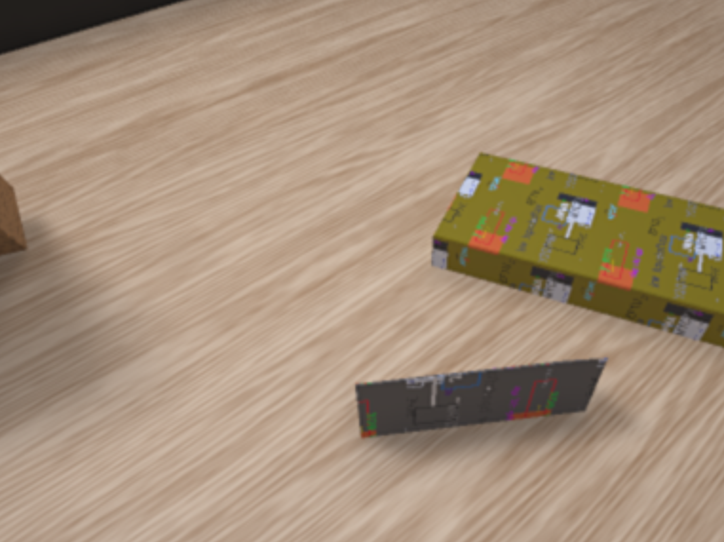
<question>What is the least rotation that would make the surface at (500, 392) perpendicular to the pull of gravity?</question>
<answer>~90 deg</answer>
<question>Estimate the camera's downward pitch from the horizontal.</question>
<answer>~44 deg</answer>
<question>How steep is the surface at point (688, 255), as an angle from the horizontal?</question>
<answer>~0 deg</answer>
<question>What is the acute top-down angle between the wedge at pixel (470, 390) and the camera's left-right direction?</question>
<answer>~5 deg</answer>
